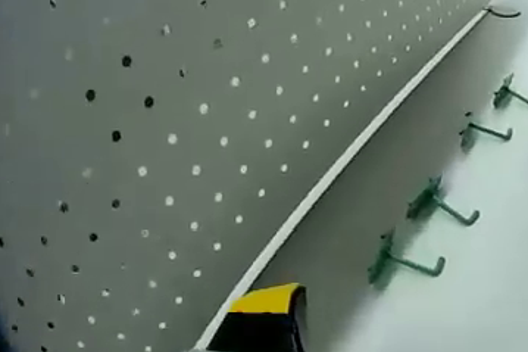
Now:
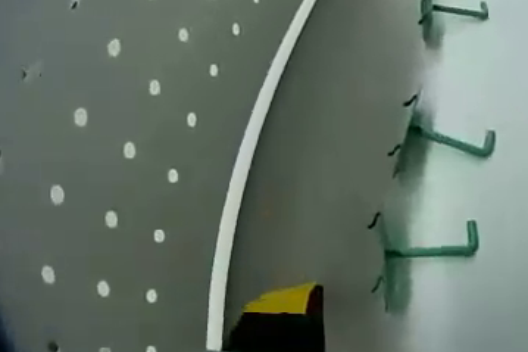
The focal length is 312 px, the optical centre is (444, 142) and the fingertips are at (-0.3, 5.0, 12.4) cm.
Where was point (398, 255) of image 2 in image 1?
[392, 259]
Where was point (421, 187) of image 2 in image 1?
[421, 230]
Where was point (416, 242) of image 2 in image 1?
[406, 256]
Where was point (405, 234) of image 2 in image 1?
[400, 251]
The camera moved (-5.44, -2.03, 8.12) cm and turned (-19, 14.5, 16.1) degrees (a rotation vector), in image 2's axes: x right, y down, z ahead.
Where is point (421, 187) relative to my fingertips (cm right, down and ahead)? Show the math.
Same point in image 1: (421, 230)
Lens distortion: small
Without the rotation = (421, 230) rotated by (19, -14.5, -16.1) degrees = (353, 141)
Parallax in x = 353 − 421 = -68 px
Pixels from centre = 353 − 444 = -91 px
Depth = (focal length × move right − pixels from centre × move ahead) ÷ parallax = (312 × (-5.44) − (-91) × 8.12) ÷ (-68) = (-1697.28 − (-738.92)) ÷ (-68) = -958.36 ÷ (-68) = 14.1 cm
Right of the camera = (x − centre x) × depth ÷ focal length = (421 − 444) × 14.1 ÷ 312 = -1.0 cm
Down from the camera = (y − centre y) × depth ÷ focal length = (187 − 142) × 14.1 ÷ 312 = 2.0 cm
From the fingertips = (right, down, depth) − fingertips = (-1.0, 2.0, 14.1) − (-0.3, 5.0, 12.4) = (-0.7, -3.0, 1.7) cm
Between the fingers? no
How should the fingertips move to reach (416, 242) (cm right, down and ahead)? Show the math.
Same point in image 1: (406, 256)
Lens distortion: too large to triangulate
Depth by eye ≈ 13.1 cm
Right of the camera ≈ -1.2 cm
Down from the camera ≈ 4.4 cm
From the fingertips = (right, down, depth) − fingertips = (-1.2, 4.4, 13.1) − (-0.3, 5.0, 12.4) = (-0.9, -0.6, 0.7) cm
Between the fingers? maybe
